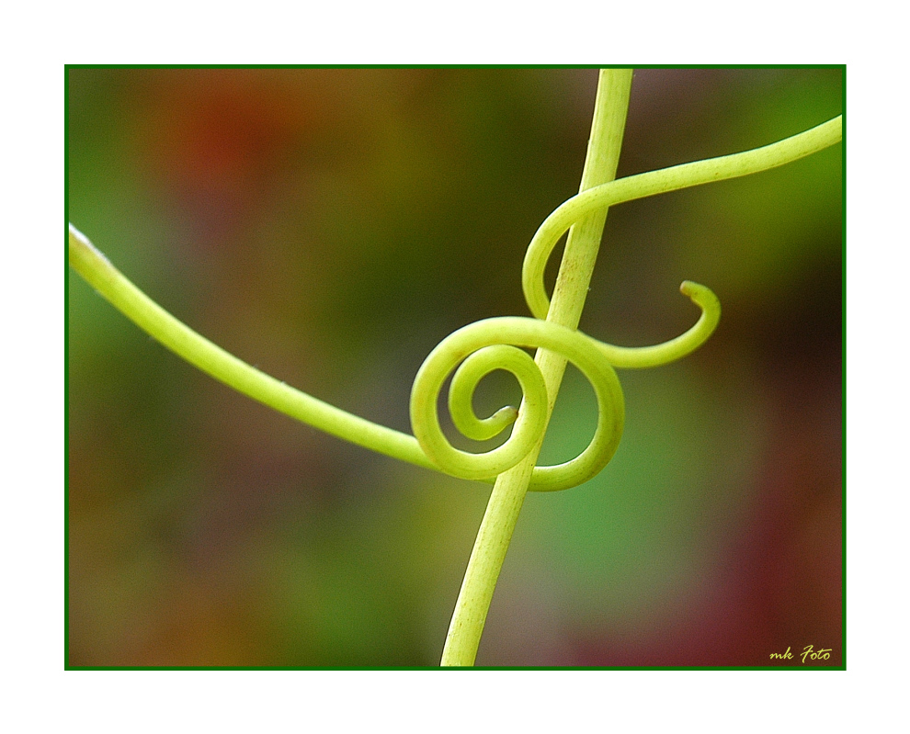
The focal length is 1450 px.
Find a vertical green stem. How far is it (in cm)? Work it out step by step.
Position in the image: (548, 363)
Edge pixels: (460, 661), (631, 69)
Apparent size = √((631 - 460)² + (661 - 69)²) = 616 px
Actual size ≈ 5.0 cm
Distance from the camera = focal length · actual size / apparent size = 1450 · 5.0 / 616 = 11.8 cm
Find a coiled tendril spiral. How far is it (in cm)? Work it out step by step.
Position in the image: (516, 361)
Edge pixels: (416, 435), (714, 295)
Apparent size = √((714 - 416)² + (435 - 295)²) = 329 px
Actual size ≈ 2.6 cm
Distance from the camera = focal length · actual size / apparent size = 1450 · 2.6 / 329 = 11.5 cm
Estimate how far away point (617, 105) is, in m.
0.119
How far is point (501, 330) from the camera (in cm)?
10.8
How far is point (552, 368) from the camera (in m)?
0.116
